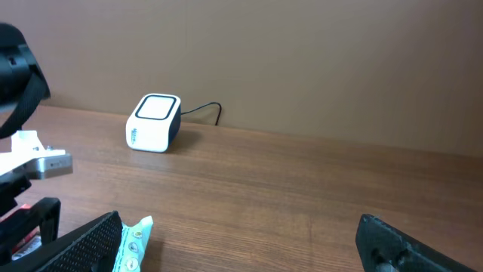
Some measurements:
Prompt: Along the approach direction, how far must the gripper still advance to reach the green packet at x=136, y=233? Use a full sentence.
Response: Ignoring sideways offset, the green packet at x=136, y=233 is ahead of the fingertips along the gripper's axis by 5.2 in.

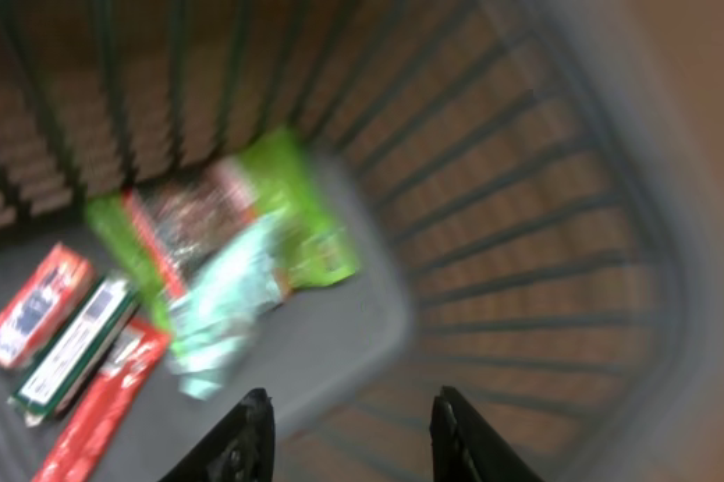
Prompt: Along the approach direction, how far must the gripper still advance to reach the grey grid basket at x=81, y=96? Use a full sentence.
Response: Ignoring sideways offset, the grey grid basket at x=81, y=96 is ahead of the fingertips along the gripper's axis by 7.0 in.

